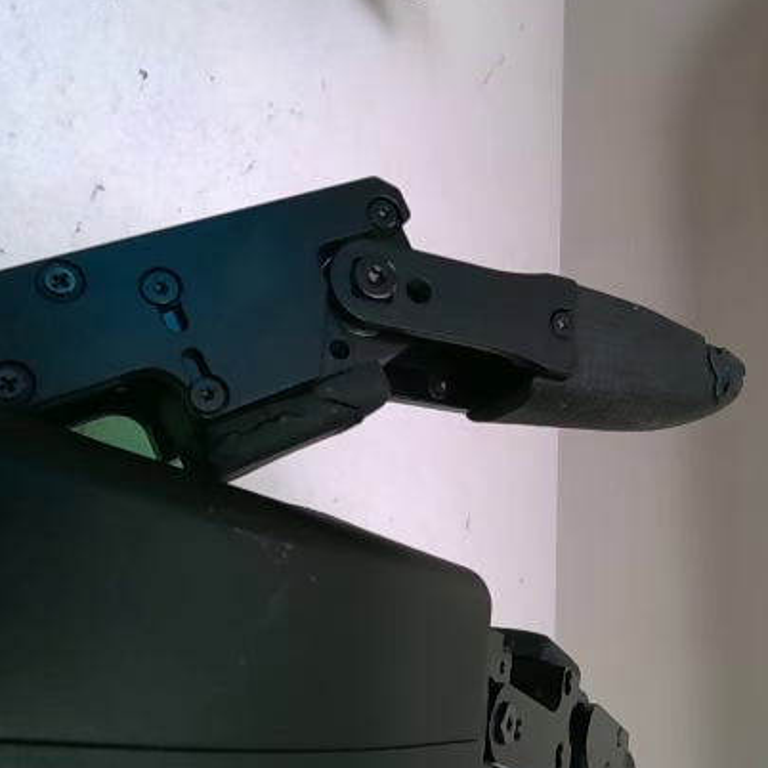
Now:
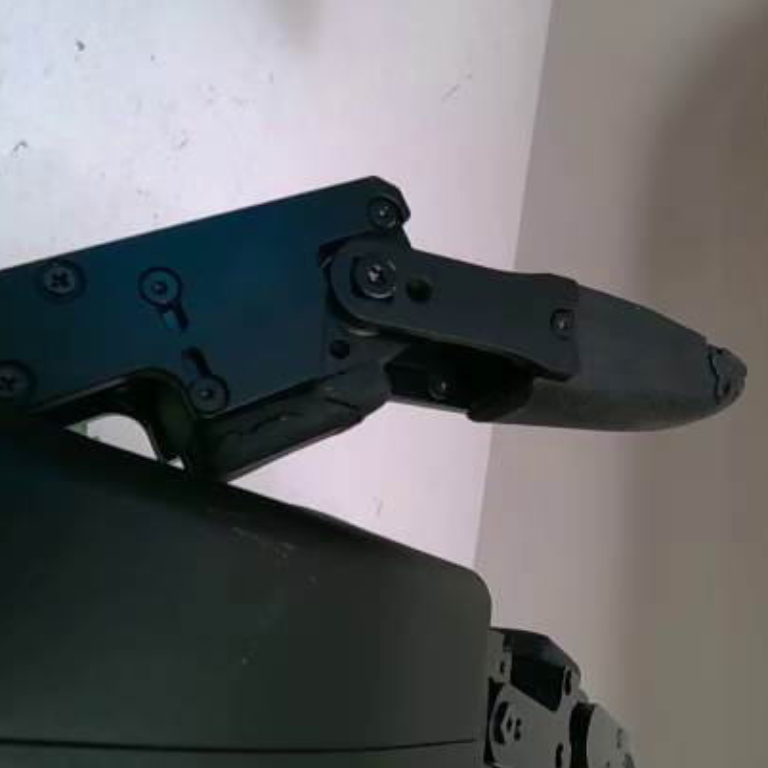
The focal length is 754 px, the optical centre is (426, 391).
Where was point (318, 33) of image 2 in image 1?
[360, 33]
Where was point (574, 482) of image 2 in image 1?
[641, 468]
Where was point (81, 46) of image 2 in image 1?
[144, 75]
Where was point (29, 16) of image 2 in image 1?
[92, 48]
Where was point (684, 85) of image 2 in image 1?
[709, 45]
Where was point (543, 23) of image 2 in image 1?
out of view
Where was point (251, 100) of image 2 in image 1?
[306, 111]
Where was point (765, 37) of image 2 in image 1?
out of view
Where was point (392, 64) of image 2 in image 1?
[429, 56]
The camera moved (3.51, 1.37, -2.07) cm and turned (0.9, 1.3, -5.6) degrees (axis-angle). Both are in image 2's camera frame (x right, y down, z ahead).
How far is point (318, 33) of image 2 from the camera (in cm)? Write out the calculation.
Match in image 1: (360, 33)
Lens distortion: small
Corrected for the turn = (360, 33) rotated by (-0.9, -1.3, 5.6) degrees = (378, 41)
Shift in x = 378 − 318 = 60 px
Pixels from centre = 378 − 426 = -48 px
Depth = (focal length × move right − pixels from centre × move ahead) ÷ shift = (754 × 3.51 − (-48) × (-2.07)) ÷ 60 = (2646.54 − 99.36) ÷ 60 = 2547.18 ÷ 60 = 42.5 cm
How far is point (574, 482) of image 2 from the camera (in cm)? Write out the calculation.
Match in image 1: (641, 468)
Lens distortion: small
Corrected for the turn = (641, 468) rotated by (-0.9, -1.3, 5.6) degrees = (614, 499)
Shift in x = 614 − 574 = 40 px
Pixels from centre = 614 − 426 = 188 px
Depth = (focal length × move right − pixels from centre × move ahead) ÷ shift = (754 × 3.51 − 188 × (-2.07)) ÷ 40 = (2646.54 − (-389.16)) ÷ 40 = 3035.7 ÷ 40 = 75.9 cm
